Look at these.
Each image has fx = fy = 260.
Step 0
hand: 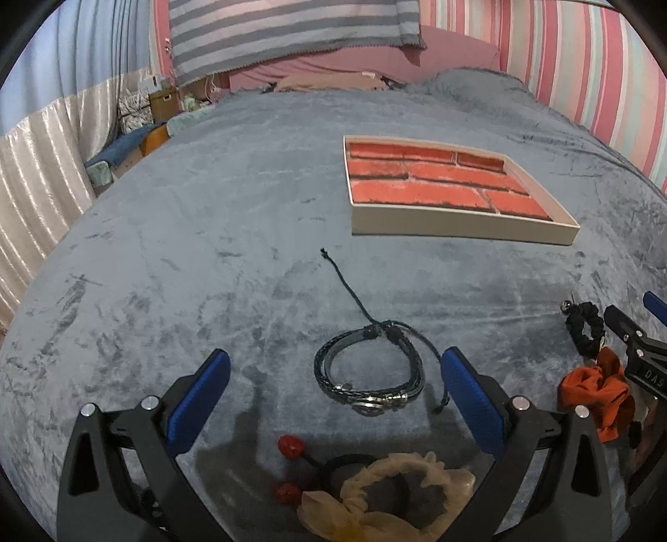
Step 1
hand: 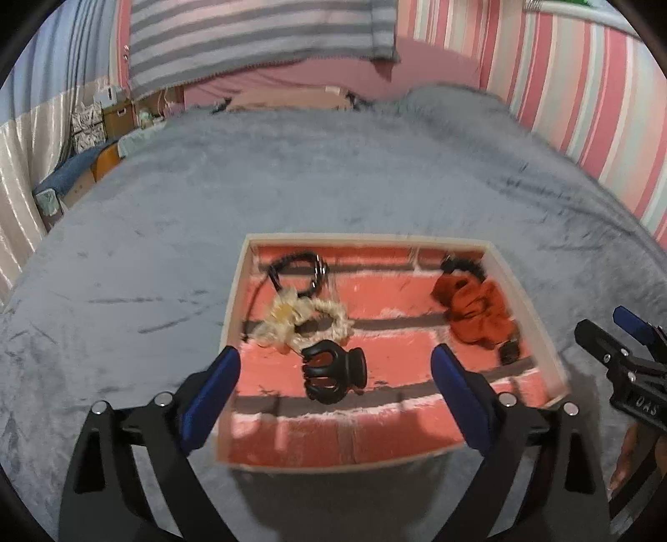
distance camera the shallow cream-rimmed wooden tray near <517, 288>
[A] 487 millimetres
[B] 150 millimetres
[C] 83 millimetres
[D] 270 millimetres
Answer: D
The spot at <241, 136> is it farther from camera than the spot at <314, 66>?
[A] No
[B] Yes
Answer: A
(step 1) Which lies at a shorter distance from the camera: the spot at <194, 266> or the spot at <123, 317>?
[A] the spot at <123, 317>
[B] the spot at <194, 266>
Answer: A
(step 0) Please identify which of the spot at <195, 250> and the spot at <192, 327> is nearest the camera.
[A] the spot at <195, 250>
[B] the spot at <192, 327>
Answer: B
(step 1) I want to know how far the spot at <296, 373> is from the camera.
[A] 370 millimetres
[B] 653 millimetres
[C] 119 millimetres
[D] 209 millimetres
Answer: D
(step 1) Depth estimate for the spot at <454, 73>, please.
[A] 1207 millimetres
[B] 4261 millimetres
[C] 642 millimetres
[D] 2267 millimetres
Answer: A
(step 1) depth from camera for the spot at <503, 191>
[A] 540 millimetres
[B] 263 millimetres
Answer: A
